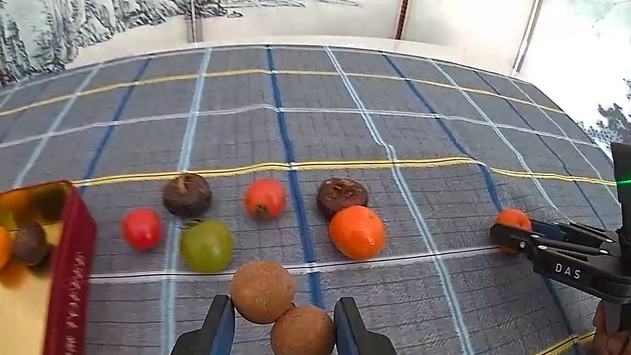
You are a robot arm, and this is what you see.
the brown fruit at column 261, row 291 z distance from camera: 11 cm
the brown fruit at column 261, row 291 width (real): 2 cm
